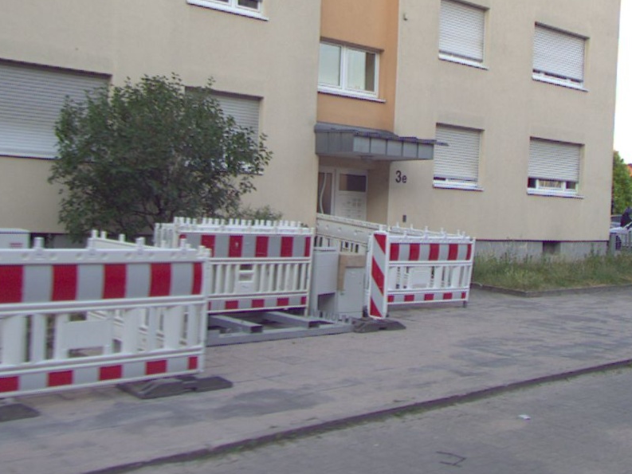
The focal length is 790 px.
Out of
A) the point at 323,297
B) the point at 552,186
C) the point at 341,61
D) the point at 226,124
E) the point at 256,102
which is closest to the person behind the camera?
the point at 323,297

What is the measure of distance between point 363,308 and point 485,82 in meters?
9.58

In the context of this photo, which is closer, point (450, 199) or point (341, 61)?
point (341, 61)

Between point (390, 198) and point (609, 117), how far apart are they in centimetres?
860

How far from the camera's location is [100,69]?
41.0 feet

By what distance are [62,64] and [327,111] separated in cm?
573

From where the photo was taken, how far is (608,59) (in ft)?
72.2

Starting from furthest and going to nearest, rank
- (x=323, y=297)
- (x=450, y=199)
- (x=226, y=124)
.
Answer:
(x=450, y=199), (x=226, y=124), (x=323, y=297)

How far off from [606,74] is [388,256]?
14.7 m

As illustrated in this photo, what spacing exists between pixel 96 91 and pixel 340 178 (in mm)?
6975

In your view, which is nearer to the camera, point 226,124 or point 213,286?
point 213,286

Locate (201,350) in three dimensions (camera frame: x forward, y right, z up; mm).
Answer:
(7733, -1133, -1071)

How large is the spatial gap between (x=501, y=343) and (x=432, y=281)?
3.19 meters

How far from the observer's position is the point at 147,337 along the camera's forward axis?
7073mm

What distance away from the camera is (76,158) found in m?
10.5

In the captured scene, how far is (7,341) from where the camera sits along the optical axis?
294 inches

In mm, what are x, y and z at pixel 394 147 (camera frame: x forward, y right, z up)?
(15290, 1502, 1645)

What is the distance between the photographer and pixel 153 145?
1032 cm

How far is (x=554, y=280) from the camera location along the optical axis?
1604 centimetres

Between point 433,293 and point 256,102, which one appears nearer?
point 433,293

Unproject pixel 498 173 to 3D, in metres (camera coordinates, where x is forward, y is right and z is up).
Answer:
(19.15, 4.34, 1.47)

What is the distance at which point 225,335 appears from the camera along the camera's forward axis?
8331 mm

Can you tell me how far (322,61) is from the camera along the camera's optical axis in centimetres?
1623
